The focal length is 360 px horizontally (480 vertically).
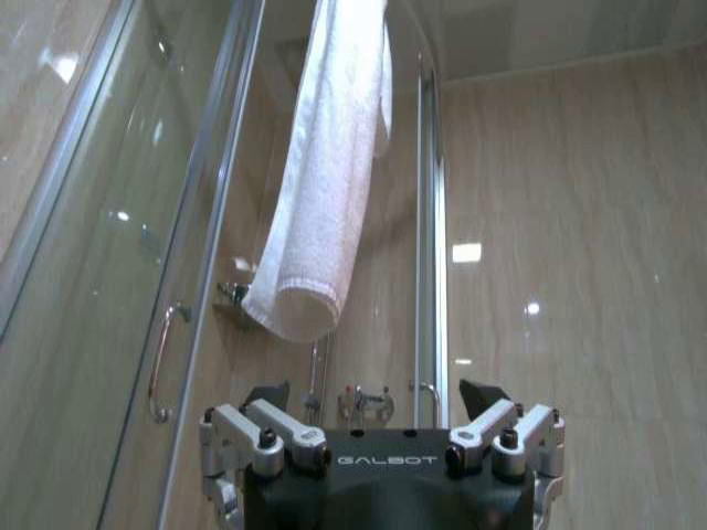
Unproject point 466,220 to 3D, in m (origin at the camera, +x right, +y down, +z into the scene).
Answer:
(0.457, -0.160, 1.505)

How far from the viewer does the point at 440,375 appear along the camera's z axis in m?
0.928

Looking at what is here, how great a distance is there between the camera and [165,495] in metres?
0.540

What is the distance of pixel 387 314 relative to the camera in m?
1.403

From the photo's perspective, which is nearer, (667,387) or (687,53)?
(667,387)

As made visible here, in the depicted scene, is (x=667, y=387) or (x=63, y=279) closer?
(x=63, y=279)

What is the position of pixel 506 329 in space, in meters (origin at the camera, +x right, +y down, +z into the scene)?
(0.538, 0.158, 1.298)

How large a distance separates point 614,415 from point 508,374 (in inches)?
12.46

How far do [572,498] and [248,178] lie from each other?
5.025ft

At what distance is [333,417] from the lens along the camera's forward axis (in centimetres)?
130.3

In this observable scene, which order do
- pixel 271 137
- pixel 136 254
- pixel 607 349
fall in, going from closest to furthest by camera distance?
pixel 136 254 → pixel 607 349 → pixel 271 137

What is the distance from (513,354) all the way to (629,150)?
2.742ft

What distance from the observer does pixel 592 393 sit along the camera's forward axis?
45.54 inches

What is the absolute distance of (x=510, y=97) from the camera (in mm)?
1688

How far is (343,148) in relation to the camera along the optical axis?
622mm

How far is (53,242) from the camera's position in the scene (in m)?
0.789

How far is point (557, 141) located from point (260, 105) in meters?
1.361

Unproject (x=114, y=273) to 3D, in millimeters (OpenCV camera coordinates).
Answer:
(-627, 4, 921)

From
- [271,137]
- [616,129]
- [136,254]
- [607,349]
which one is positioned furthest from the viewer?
[271,137]

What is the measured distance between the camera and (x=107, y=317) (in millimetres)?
883

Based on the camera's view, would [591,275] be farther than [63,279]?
Yes

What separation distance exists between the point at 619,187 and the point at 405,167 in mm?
845

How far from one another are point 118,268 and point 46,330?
19.9 centimetres
